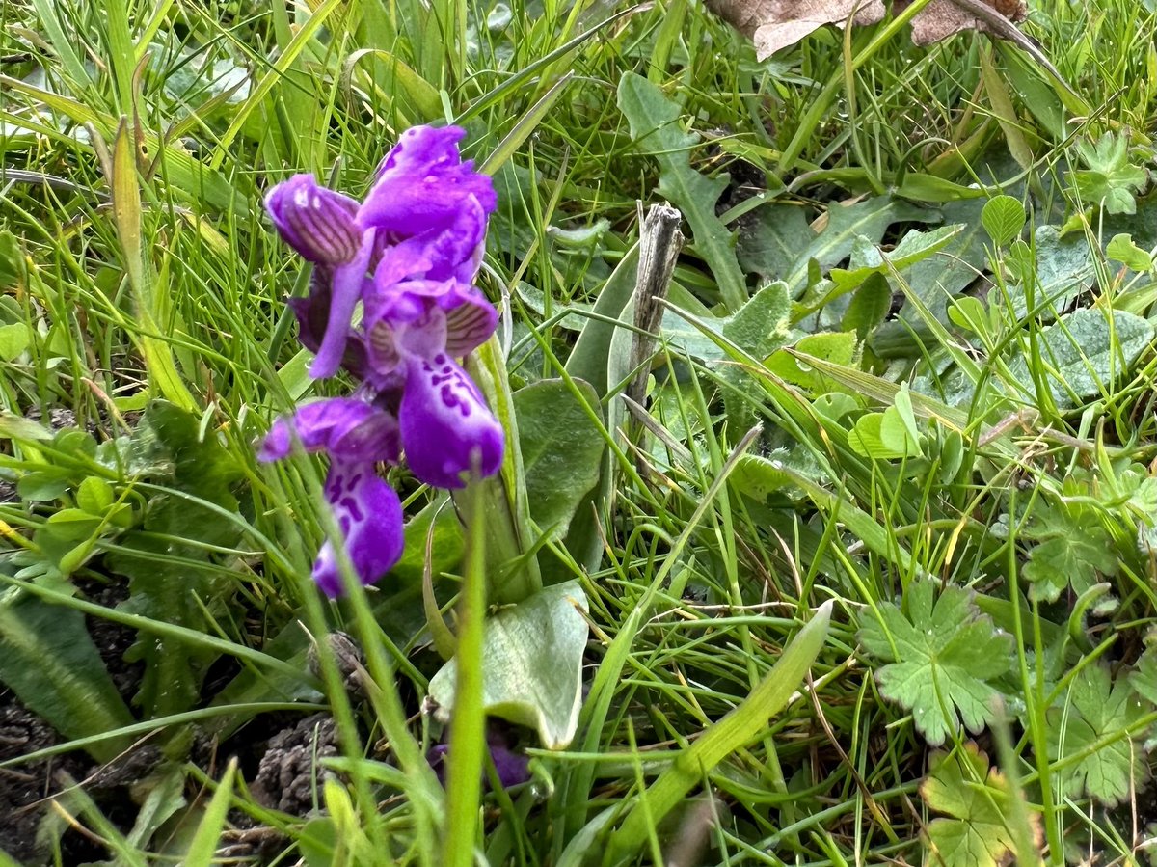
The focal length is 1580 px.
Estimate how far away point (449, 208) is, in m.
0.231
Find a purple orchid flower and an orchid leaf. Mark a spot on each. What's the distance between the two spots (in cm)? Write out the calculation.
Purple orchid flower: at (391, 338), depth ≈ 23.0 cm
Orchid leaf: at (530, 664), depth ≈ 24.4 cm
Difference across the image ≈ 5.3 cm
Depth difference = 24.4 - 23.0 = 1.4 cm
Straight-line distance = sqrt(difference across the image^2 + depth difference^2) = sqrt(5.3^2 + 1.4^2) = 5.5 cm
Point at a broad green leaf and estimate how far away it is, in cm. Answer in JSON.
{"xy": [724, 738], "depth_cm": 22.9}
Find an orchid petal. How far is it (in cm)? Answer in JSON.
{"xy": [336, 432], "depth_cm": 23.0}
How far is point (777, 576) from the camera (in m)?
0.283
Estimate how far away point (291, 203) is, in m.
0.225
